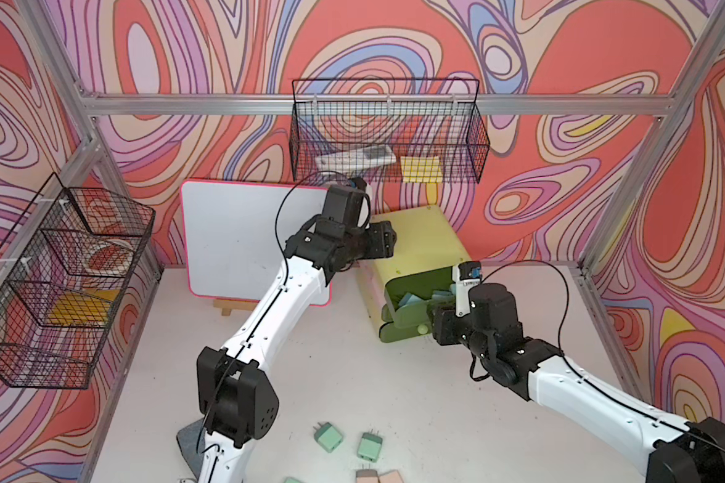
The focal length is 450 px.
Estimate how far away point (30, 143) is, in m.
0.785
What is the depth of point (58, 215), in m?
0.812
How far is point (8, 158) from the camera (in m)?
0.735
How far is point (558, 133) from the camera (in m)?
0.986
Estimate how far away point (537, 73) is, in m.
0.886
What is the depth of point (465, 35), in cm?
84.3
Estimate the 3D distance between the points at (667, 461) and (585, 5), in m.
0.783
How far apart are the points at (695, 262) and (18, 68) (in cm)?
127.2
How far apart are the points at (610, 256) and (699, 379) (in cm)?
40.4
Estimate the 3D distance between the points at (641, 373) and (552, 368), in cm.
62.2
